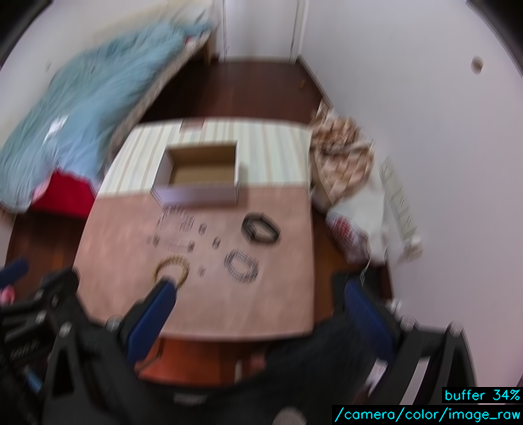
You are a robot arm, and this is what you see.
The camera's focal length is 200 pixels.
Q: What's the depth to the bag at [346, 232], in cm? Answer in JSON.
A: {"estimate_cm": 72.1}
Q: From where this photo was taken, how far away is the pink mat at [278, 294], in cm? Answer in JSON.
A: {"estimate_cm": 35.9}
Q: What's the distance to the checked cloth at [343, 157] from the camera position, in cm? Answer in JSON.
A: {"estimate_cm": 83.7}
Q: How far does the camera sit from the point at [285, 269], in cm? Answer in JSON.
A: {"estimate_cm": 38.1}
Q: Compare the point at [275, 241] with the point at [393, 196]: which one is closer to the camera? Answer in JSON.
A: {"estimate": "point at [275, 241]"}
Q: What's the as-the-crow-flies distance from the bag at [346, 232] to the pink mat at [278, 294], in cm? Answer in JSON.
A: {"estimate_cm": 47.9}
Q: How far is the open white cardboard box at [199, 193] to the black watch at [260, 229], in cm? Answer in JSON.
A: {"estimate_cm": 14.5}
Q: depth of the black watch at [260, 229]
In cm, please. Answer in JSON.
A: {"estimate_cm": 41.4}
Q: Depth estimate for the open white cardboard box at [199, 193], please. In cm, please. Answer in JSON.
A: {"estimate_cm": 39.5}
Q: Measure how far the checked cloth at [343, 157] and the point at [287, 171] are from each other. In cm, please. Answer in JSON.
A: {"estimate_cm": 50.2}
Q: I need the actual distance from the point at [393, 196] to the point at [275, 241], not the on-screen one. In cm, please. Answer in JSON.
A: {"estimate_cm": 64.2}
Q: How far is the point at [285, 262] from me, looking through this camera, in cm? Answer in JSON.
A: {"estimate_cm": 38.7}
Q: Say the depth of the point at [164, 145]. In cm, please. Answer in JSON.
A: {"estimate_cm": 51.3}
